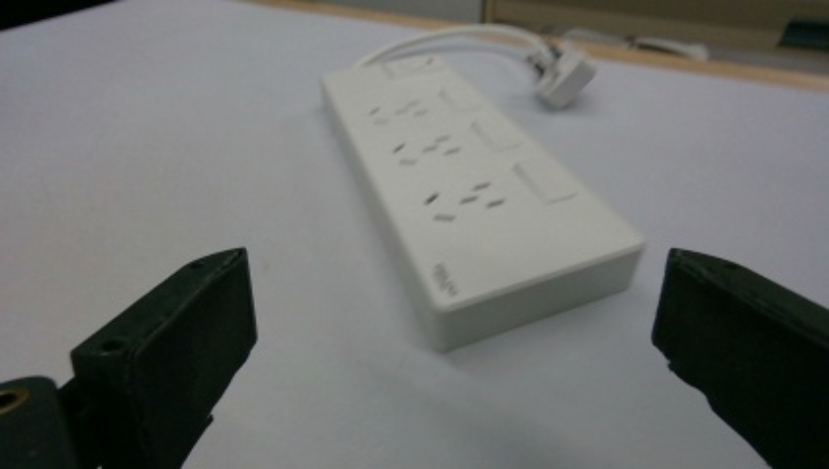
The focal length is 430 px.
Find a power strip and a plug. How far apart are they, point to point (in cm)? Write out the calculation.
Power strip: at (513, 249), depth ≈ 15.6 cm
Plug: at (567, 73), depth ≈ 26.7 cm
Offset in the image plane ≈ 12.3 cm
Depth offset = 26.7 - 15.6 = 11.1 cm
Total distance = √(offset in the image plane² + depth offset²) = √(12.3² + 11.1²) = 16.6 cm
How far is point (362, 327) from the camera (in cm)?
16.3
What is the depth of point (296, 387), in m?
0.145
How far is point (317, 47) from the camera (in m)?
0.393
